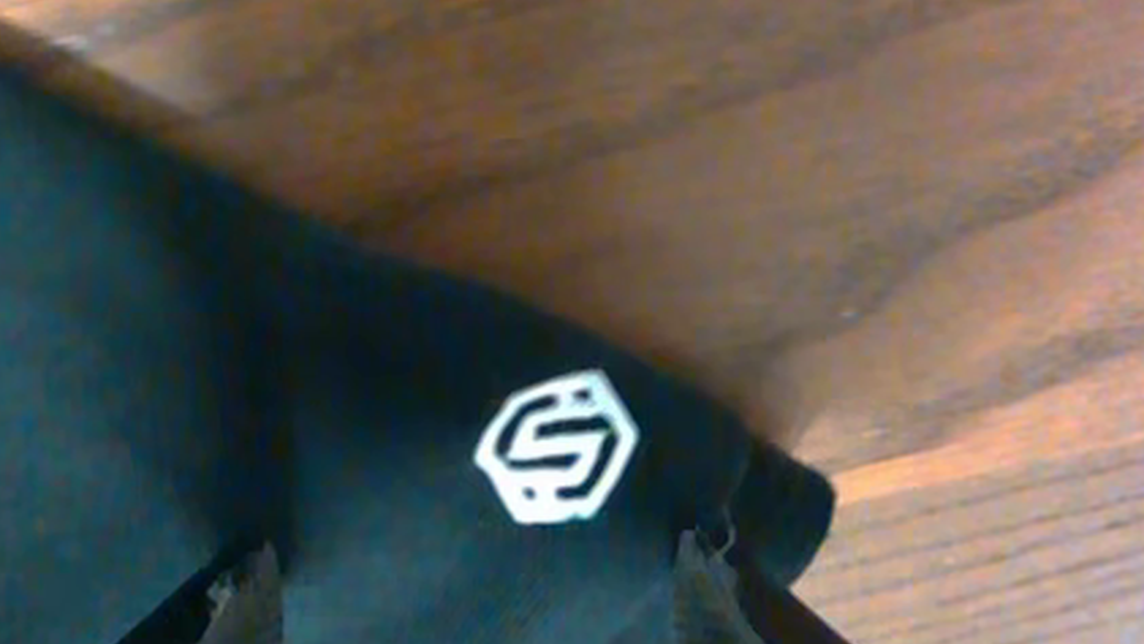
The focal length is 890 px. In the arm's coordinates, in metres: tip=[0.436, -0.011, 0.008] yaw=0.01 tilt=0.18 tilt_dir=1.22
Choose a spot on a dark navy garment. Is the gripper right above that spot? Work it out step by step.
Dark navy garment: pixel (9, 373)
Where the gripper would land: (465, 574)
Offset right in the picture ≈ -0.050 m
Offset up in the picture ≈ 0.023 m
Picture right, in the arm's axes = (cos(yaw), sin(yaw)) = (cos(0.01), sin(0.01)) = (1.000, 0.010)
Picture up, in the arm's axes = (-sin(yaw), cos(yaw)) = (-0.010, 1.000)
Move = offset right × picture right + offset up × picture up = -0.050 × (1.000, 0.010) + 0.023 × (-0.010, 1.000) = (-0.050, 0.022) m
Goal = tip + move = (0.436, -0.011) + (-0.050, 0.022) = (0.386, 0.011) m
Distance to move = √((-0.050)² + 0.022²) = 0.055 m
Lined up (within 0.02 m)? 0.055 ≥ 0.02, so no
